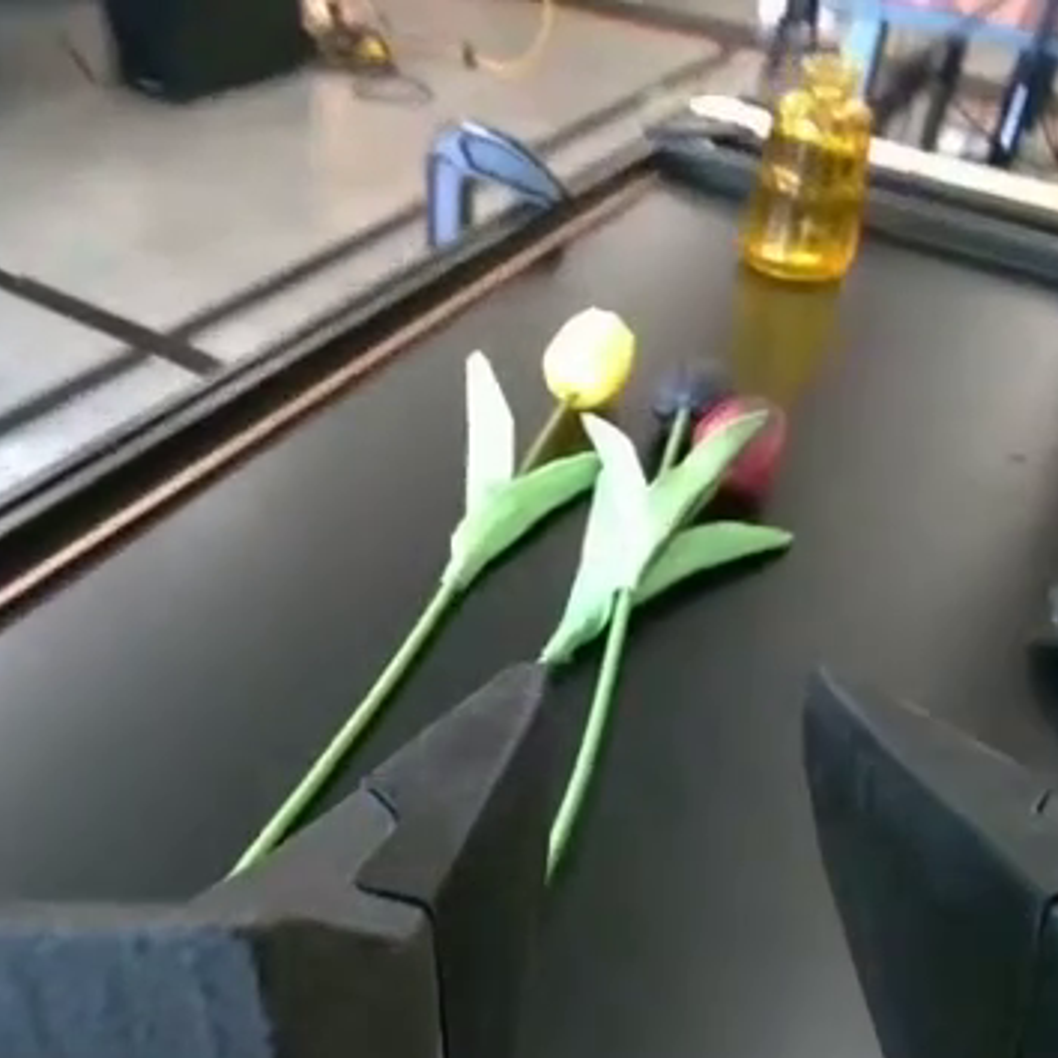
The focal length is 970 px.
the yellow tulip at pixel (590, 348) camera distance:
0.420m.
the yellow tulip at pixel (590, 348) grasp width:
0.035m.
